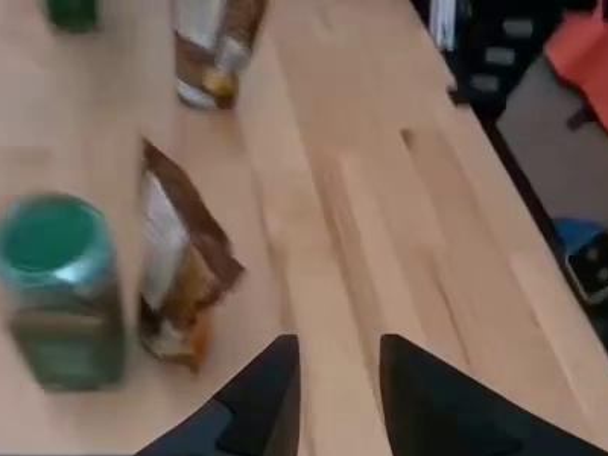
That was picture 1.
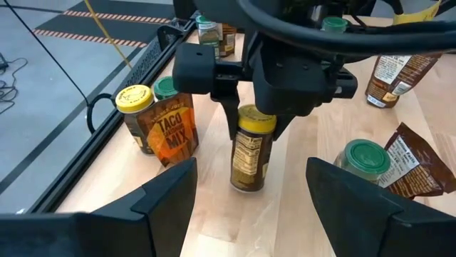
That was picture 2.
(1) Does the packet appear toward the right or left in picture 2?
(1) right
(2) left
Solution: 1
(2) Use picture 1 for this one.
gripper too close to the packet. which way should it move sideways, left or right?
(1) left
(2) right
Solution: 2
